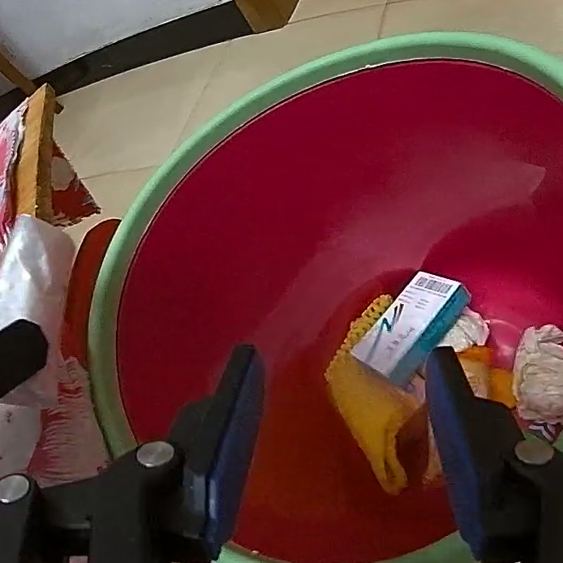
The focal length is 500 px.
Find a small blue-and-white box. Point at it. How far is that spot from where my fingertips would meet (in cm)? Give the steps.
Where the fingertips would meet: at (350, 369), depth ≈ 12.9 cm
Small blue-and-white box: at (416, 324), depth ≈ 35.3 cm
Ahead = object depth - fingertip depth = 35.3 - 12.9 = 22.4 cm
Right of the fingertips ≈ 5.0 cm
Down from the fingertips ≈ 3.0 cm
Total distance = √(ahead² + right² + down²) = √(22.4² + 5.0² + 3.0²) = 23.1 cm
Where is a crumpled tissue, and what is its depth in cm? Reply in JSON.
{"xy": [550, 368], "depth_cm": 30.5}
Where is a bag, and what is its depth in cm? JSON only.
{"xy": [31, 270], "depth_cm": 16.0}
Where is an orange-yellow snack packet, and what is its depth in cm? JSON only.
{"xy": [376, 417], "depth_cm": 32.0}
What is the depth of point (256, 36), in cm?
134.0
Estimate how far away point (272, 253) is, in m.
0.32
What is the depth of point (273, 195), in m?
0.29
